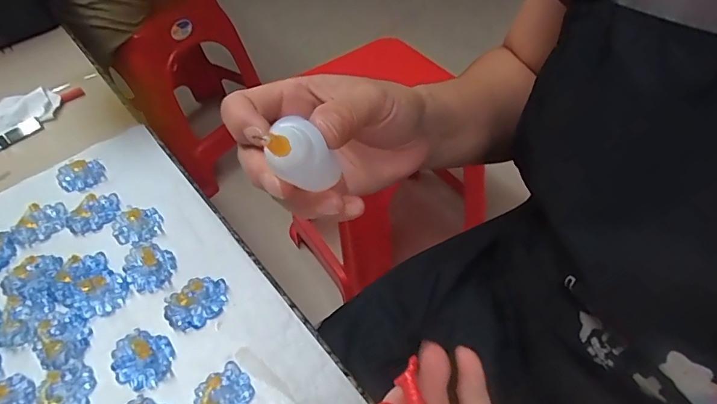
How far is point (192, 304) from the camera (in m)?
0.273
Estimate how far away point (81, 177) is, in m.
0.361
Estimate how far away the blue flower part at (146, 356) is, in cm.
25.8
